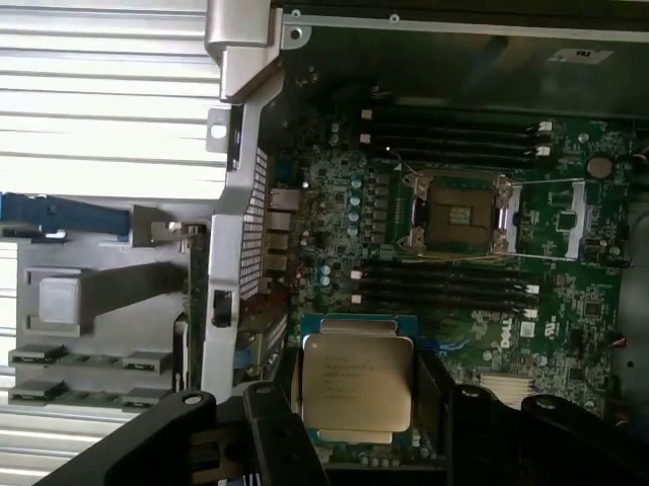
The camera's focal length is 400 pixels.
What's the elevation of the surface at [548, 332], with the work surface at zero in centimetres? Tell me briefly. Its height is 0.0cm.
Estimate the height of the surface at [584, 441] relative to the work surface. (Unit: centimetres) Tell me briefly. It's 27.8cm up.
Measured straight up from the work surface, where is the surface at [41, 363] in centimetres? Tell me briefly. It's 2.5cm up.
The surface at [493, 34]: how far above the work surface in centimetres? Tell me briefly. Its height is 15.8cm.
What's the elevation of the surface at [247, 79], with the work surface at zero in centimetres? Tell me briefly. Its height is 15.9cm.
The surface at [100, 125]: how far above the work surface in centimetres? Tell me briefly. It's 0.0cm up.
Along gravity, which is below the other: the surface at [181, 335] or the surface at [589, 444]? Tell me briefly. The surface at [181, 335] is lower.
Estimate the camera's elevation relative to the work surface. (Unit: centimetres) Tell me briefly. It's 36.4cm up.
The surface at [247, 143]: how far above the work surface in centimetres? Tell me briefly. It's 14.6cm up.
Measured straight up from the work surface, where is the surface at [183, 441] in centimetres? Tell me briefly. It's 27.7cm up.
